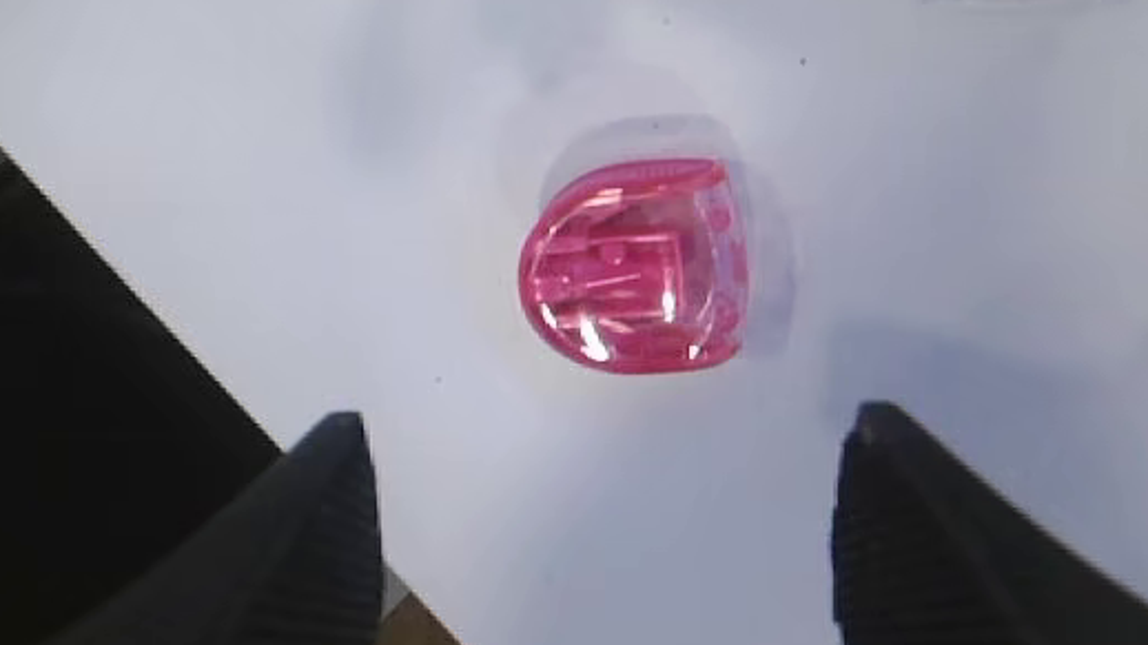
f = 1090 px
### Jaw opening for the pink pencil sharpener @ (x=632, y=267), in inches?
About 1.6 inches across.

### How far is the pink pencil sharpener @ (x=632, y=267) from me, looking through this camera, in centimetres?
Roughly 19.1 centimetres from the viewpoint.

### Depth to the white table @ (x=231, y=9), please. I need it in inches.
8.1 inches from the camera.

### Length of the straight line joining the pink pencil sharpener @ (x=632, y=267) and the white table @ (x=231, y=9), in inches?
The distance is about 3.6 inches.

